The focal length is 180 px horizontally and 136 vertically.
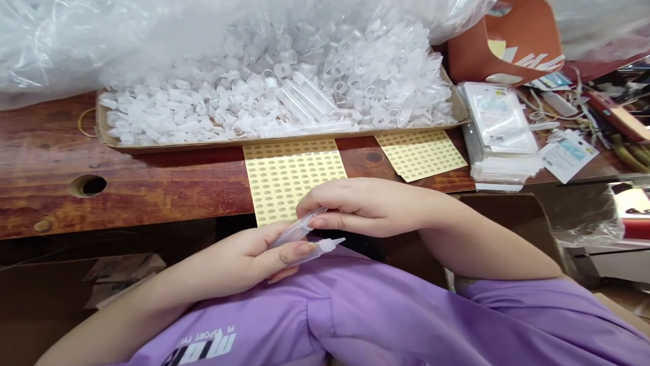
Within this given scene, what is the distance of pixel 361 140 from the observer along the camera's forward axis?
271 millimetres

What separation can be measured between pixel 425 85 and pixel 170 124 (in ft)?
1.138

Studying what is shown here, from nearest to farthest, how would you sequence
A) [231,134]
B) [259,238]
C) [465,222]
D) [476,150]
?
1. [259,238]
2. [465,222]
3. [231,134]
4. [476,150]

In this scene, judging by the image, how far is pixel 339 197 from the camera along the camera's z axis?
13.7 centimetres

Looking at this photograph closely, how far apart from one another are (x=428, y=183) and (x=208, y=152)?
0.305 m

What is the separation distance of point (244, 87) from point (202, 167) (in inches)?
5.33

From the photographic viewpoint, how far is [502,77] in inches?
13.32

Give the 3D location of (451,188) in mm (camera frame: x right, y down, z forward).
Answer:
(185, 10, 291)

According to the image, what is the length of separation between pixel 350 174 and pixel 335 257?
0.465 feet

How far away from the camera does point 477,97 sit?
0.317 metres

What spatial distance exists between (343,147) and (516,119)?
286 millimetres

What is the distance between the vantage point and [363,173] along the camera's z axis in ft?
0.832

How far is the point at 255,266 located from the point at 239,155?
0.537 feet

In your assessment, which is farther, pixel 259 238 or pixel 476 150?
pixel 476 150

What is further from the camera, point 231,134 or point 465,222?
point 231,134

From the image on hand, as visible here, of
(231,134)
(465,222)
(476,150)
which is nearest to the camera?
(465,222)

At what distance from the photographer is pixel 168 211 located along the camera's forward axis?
0.172 meters

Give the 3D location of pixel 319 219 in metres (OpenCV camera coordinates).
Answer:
(-0.005, 0.038, 0.141)

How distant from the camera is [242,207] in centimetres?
19.4

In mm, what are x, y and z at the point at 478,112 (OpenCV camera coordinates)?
(231, -141, 308)

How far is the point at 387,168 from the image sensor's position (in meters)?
0.269

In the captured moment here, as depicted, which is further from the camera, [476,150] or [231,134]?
[476,150]

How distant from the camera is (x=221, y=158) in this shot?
20.7 centimetres
